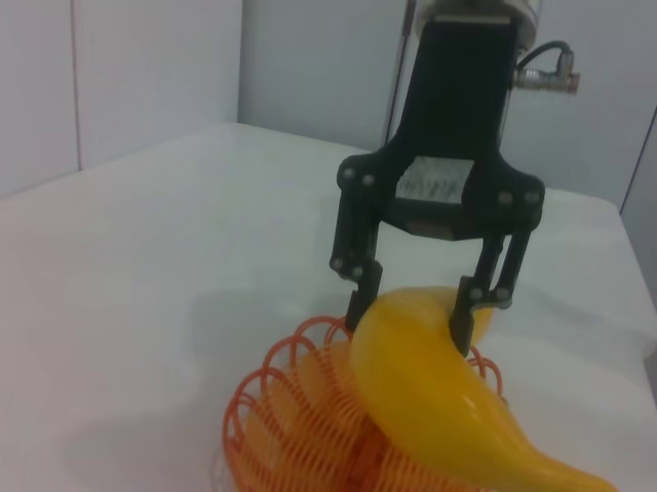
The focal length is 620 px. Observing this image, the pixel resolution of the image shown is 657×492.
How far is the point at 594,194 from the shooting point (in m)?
0.940

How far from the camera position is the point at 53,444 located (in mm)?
325

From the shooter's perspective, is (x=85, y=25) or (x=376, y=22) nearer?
(x=85, y=25)

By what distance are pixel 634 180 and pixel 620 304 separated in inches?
17.38

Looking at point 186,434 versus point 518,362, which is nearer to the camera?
point 186,434

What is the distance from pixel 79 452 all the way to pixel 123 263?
222 mm

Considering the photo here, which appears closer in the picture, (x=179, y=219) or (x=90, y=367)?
(x=90, y=367)

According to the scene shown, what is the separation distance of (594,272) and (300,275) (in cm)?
30.5

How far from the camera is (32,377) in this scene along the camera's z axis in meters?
0.372

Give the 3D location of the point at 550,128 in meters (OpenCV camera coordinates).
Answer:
(0.334, -0.176, 0.921)

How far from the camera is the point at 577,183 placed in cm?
94.1

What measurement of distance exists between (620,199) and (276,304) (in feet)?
2.191

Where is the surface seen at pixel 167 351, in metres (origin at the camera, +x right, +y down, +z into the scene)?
(-0.101, 0.068, 0.413)

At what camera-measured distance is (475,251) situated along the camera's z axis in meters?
0.641

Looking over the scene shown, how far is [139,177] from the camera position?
0.713 m

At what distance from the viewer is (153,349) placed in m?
0.414

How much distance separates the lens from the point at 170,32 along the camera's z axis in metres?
0.798

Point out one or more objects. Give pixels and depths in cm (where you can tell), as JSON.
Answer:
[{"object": "banana", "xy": [430, 385]}, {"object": "basket", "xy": [282, 415], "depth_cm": 32.6}]
